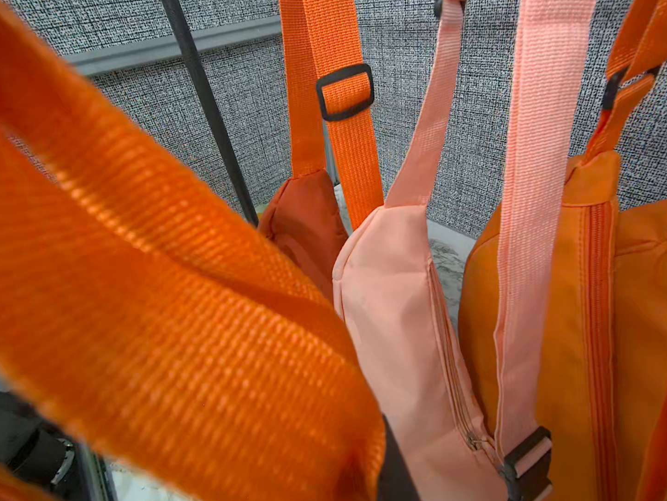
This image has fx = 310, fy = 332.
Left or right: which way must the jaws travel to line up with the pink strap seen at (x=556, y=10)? Right, judging by the image.
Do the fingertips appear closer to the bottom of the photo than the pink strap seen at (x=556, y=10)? Yes.
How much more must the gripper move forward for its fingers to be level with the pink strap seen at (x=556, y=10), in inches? Close to 3.8 in.
